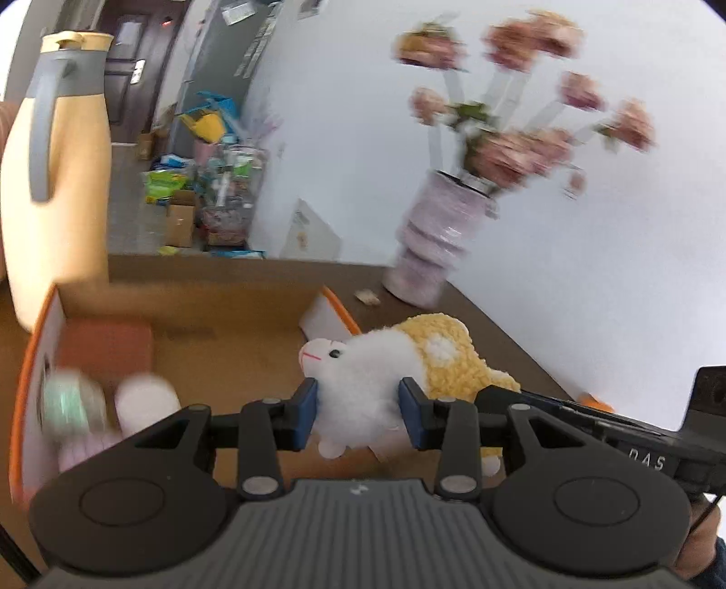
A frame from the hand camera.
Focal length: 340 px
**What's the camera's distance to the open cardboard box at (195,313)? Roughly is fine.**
345 mm, roughly.

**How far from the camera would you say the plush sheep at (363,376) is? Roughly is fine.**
Maybe 147 mm.

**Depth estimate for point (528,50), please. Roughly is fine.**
About 292 mm from the camera.

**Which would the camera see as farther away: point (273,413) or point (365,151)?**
Looks like point (365,151).

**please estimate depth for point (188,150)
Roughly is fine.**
Close to 2331 mm.

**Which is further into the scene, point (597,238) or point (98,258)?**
Probably point (597,238).

